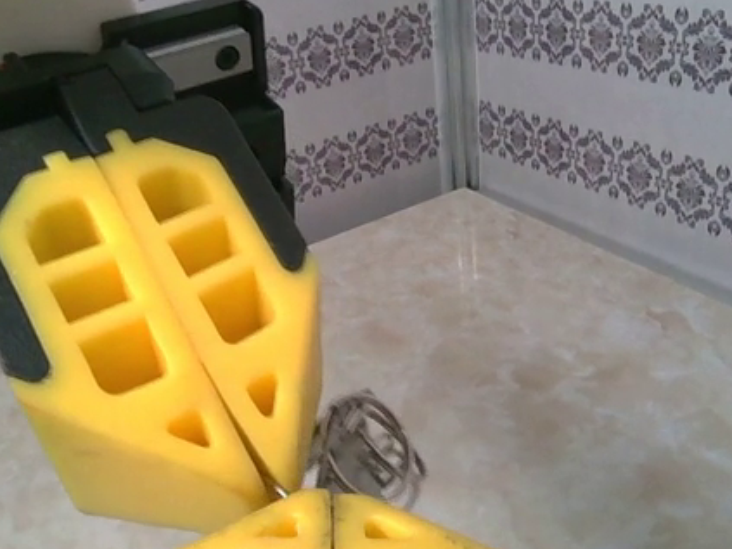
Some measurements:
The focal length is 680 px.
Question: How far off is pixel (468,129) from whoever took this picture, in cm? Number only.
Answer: 91.9

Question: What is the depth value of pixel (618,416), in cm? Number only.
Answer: 51.8

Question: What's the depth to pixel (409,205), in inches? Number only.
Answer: 36.8

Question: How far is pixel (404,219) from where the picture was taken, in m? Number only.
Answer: 0.858

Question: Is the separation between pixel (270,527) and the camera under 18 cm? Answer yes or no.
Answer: Yes.

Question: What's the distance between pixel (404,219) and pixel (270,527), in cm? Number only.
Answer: 78.6

